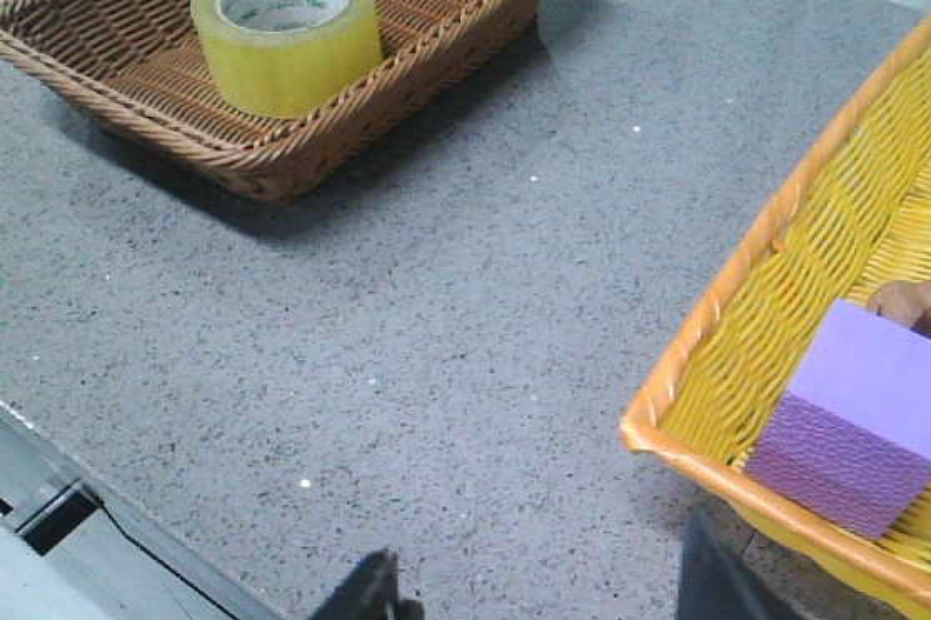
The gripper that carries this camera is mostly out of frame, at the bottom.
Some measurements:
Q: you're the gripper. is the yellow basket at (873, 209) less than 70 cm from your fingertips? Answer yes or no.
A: Yes
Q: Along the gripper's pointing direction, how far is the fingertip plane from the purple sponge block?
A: 17.8 cm
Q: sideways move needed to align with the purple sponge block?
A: Right: 11.6 cm
